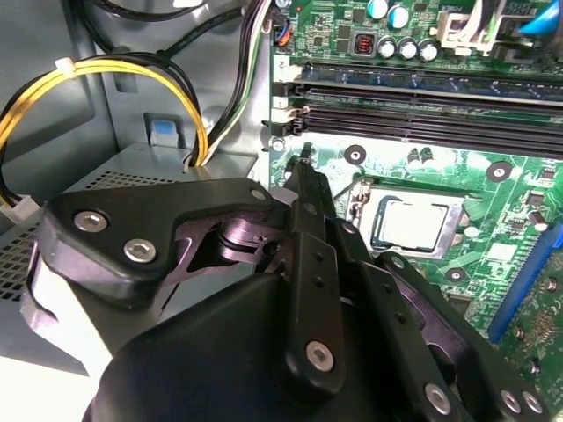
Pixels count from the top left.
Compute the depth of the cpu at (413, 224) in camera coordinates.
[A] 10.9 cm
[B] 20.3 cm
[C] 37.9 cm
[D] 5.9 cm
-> B
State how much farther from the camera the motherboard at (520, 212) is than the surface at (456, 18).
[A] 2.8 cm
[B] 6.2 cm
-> B
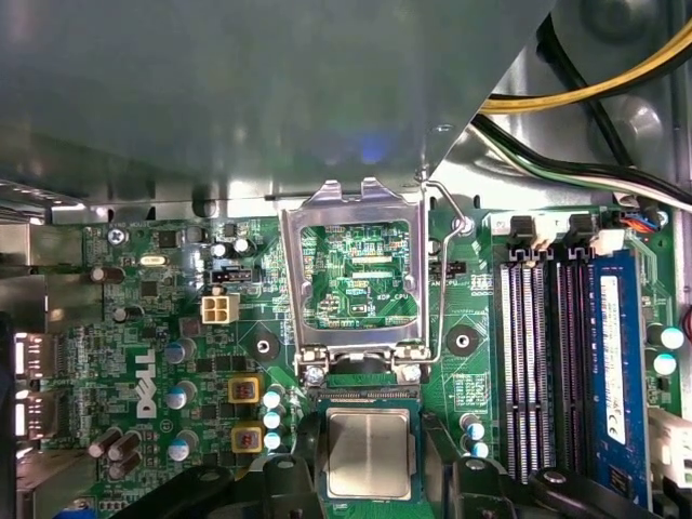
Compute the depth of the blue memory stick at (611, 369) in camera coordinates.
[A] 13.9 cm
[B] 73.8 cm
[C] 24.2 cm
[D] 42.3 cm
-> A
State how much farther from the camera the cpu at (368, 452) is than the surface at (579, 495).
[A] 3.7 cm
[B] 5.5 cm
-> B
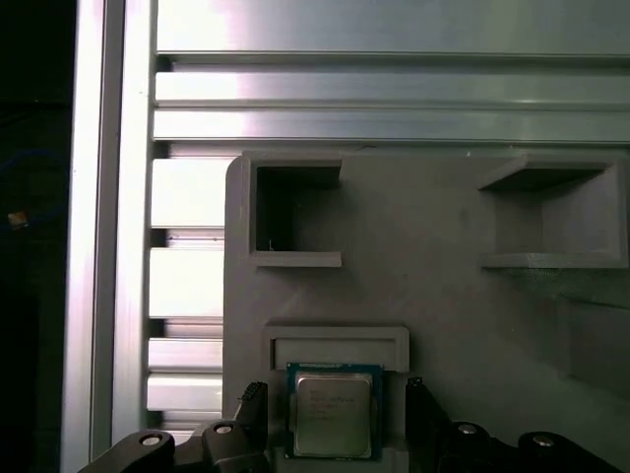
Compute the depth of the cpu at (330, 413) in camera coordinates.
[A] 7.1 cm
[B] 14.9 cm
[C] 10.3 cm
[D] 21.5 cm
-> B
